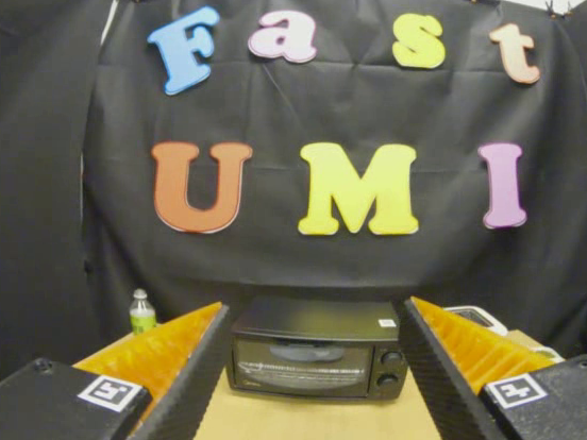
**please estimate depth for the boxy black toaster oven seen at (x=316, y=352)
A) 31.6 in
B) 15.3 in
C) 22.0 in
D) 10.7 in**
C

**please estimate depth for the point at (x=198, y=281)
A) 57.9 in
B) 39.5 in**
B

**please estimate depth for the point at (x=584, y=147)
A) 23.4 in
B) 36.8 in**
B

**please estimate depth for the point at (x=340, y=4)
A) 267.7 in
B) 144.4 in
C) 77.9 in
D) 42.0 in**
D

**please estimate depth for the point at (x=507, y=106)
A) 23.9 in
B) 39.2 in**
B

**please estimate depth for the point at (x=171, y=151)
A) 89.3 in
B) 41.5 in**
B

